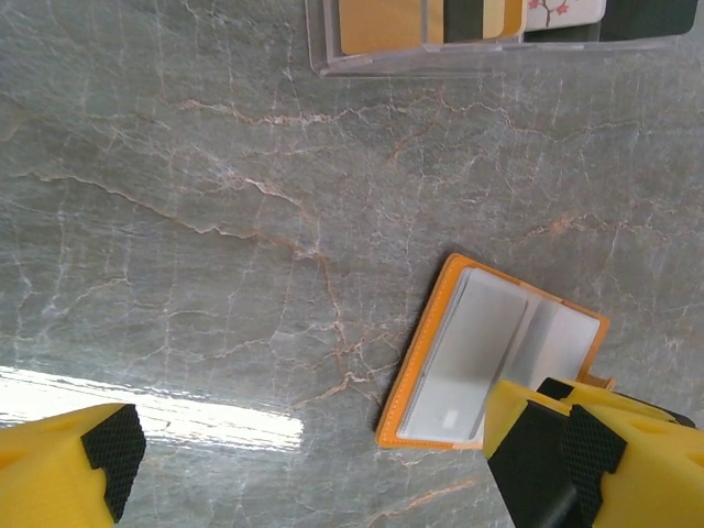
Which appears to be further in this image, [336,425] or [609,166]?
[609,166]

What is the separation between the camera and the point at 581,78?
232 mm

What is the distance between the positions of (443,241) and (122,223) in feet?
0.465

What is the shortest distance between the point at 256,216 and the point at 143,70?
0.061 m

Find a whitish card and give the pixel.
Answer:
(567,12)

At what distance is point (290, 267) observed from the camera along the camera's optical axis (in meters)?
0.179

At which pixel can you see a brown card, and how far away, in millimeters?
(380,22), 150 millimeters

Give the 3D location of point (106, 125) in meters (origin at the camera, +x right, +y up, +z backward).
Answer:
(-0.076, 0.044, -0.136)

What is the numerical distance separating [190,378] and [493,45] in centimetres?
16.3

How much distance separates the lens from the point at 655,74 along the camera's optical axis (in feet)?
0.857

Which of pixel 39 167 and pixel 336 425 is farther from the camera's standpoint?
pixel 336 425

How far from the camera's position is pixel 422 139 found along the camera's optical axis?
194 mm

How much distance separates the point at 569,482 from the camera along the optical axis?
6.62 inches

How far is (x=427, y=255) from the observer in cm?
21.1

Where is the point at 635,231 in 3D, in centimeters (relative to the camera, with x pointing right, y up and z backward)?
(19.7, 2.3, -29.3)

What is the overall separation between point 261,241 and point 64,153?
70 millimetres

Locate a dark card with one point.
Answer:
(473, 14)

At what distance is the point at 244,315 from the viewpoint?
0.174m

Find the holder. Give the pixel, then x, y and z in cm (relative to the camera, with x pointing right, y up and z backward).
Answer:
(484, 352), at (7.5, -4.7, -23.4)

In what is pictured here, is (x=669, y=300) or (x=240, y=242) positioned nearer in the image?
(x=240, y=242)

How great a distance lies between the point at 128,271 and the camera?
0.491ft
